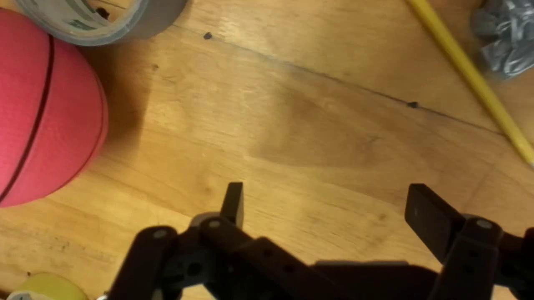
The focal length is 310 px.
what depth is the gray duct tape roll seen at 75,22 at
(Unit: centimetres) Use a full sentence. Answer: The camera sees the gray duct tape roll seen at 75,22 at a depth of 18.5 cm.
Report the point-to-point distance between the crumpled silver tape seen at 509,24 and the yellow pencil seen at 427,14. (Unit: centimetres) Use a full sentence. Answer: The estimated distance from the yellow pencil seen at 427,14 to the crumpled silver tape seen at 509,24 is 4.0 cm.
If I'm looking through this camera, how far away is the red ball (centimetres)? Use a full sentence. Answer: The red ball has a depth from the camera of 17.2 cm.
